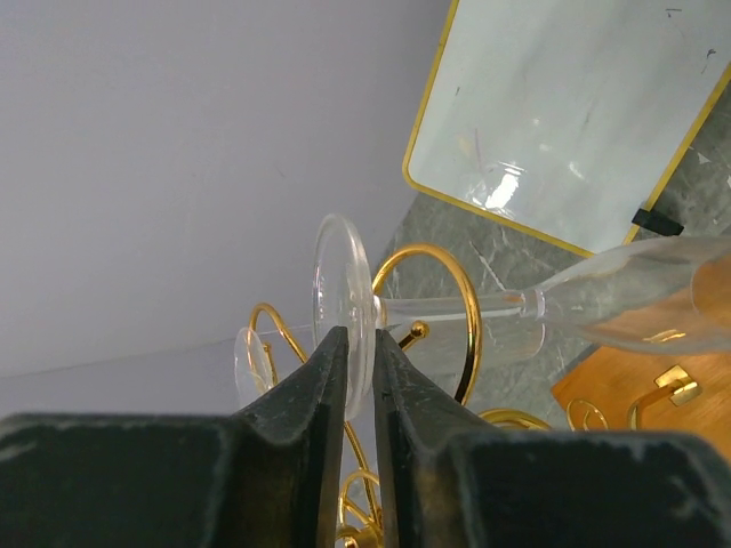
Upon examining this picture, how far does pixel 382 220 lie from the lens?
2.147 ft

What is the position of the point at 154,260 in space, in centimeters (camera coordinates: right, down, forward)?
(-24.8, -1.9, 52.8)

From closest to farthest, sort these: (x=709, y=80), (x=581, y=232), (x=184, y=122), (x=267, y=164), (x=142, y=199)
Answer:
1. (x=709, y=80)
2. (x=581, y=232)
3. (x=184, y=122)
4. (x=142, y=199)
5. (x=267, y=164)

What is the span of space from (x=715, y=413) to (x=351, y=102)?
428 mm

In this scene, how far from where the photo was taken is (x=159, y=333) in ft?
2.055

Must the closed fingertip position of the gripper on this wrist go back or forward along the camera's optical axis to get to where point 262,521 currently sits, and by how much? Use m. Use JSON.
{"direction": "back", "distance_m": 0.100}

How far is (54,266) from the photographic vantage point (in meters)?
0.471

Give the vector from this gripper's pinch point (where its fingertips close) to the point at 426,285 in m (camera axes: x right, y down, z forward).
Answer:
(0.087, -0.006, 0.484)

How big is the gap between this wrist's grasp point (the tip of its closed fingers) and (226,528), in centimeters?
11.2

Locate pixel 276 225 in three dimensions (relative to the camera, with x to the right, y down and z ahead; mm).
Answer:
(-112, -66, 574)

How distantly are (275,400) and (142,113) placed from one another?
1.304 ft

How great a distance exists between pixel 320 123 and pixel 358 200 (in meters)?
0.139

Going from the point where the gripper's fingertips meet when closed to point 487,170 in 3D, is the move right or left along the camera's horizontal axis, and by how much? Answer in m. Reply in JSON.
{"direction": "right", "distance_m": 0.108}

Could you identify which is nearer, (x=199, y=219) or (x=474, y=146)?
(x=474, y=146)

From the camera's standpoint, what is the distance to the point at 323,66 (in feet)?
1.425

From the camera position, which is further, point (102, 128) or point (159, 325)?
point (159, 325)

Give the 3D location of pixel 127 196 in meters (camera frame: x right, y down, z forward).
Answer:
(-0.240, -0.081, 0.450)

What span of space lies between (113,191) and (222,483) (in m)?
0.479

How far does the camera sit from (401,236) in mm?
671

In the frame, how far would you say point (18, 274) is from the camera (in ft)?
1.511

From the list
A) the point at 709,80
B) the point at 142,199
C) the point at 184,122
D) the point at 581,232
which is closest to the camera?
the point at 709,80

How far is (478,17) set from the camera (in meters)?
0.358

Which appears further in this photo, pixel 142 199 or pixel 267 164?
pixel 267 164

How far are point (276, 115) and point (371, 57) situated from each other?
11.2 cm

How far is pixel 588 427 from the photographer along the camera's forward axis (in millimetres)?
417

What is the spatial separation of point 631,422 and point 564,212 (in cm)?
18.8

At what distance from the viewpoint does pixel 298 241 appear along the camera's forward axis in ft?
2.014
